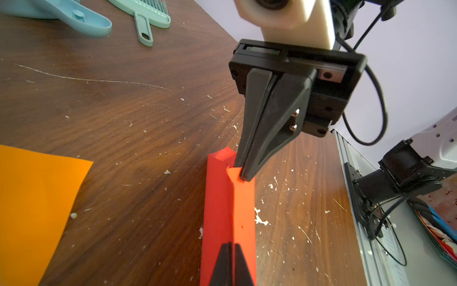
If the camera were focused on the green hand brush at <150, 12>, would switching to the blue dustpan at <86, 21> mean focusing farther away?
no
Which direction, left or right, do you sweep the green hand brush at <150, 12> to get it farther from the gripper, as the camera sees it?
left
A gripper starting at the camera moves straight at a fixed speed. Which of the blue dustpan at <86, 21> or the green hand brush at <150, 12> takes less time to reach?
the blue dustpan
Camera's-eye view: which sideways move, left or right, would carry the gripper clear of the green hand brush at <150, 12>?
right
